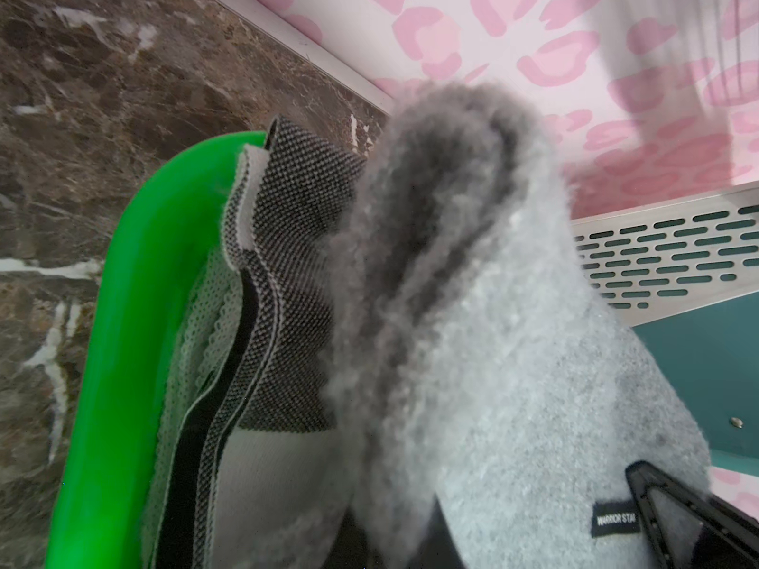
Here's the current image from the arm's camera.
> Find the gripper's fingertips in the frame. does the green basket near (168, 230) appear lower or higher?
Higher.
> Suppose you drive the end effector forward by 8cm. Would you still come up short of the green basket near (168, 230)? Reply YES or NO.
NO.
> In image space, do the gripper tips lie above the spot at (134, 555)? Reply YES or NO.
YES.
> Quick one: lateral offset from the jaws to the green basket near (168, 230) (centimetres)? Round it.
8 left
